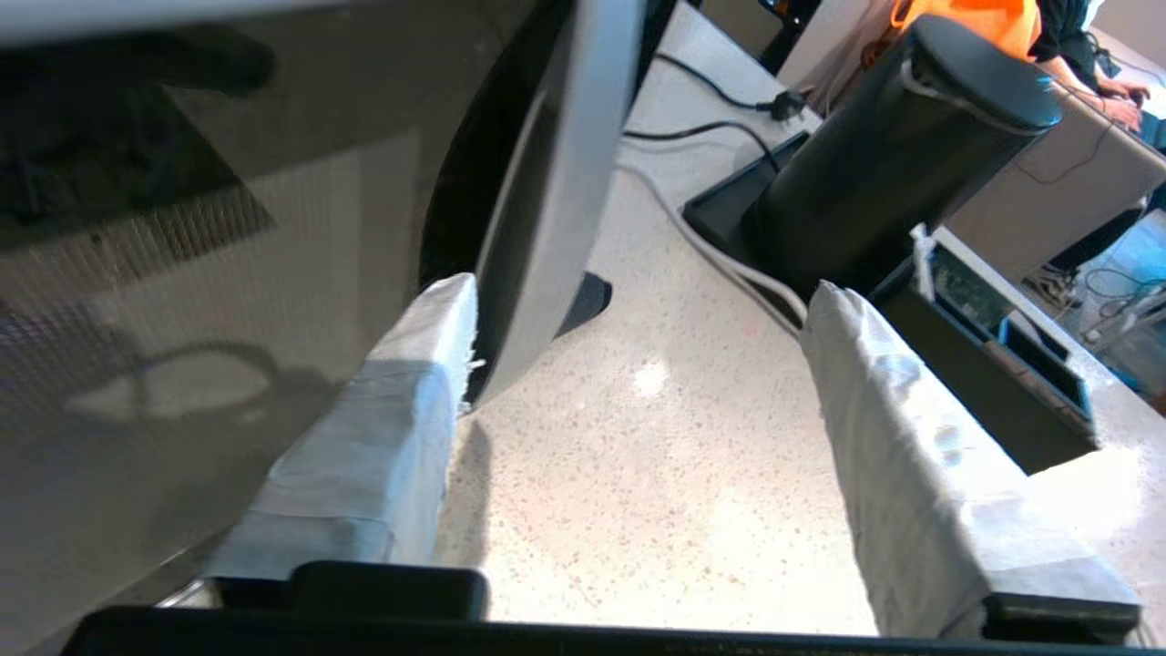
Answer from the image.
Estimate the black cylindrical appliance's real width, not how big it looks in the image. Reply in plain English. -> To fit around the black cylindrical appliance, the fingers should spread 107 millimeters.
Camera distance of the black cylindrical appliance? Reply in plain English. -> In this image, the depth of the black cylindrical appliance is roughly 388 millimeters.
